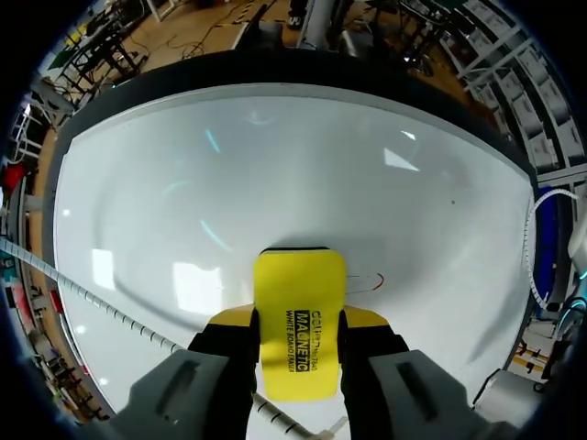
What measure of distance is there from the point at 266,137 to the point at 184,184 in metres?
0.068

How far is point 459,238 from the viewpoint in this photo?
137 millimetres

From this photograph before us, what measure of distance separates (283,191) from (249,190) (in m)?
0.023

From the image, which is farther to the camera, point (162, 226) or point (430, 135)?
point (430, 135)

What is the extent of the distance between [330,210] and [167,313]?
147 millimetres

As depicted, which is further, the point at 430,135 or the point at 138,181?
the point at 430,135

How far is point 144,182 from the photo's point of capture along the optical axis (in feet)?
0.385

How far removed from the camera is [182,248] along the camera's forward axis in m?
0.118

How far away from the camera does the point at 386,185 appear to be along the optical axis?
0.131 m

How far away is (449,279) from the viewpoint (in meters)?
0.134

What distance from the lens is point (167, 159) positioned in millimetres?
120

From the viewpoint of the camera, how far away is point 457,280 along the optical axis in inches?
5.31

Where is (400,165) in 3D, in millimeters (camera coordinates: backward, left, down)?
(-133, -81, -47)

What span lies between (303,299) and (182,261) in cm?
8.9

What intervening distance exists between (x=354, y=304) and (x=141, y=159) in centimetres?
20.7

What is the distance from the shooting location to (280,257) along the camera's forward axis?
9.6 cm

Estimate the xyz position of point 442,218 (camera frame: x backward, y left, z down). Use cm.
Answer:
(-13.5, -12.6, -0.5)

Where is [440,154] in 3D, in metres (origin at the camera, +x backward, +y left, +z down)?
(-0.138, -0.135, -0.066)

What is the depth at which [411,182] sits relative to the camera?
134 mm

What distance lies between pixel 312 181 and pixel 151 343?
0.638 feet
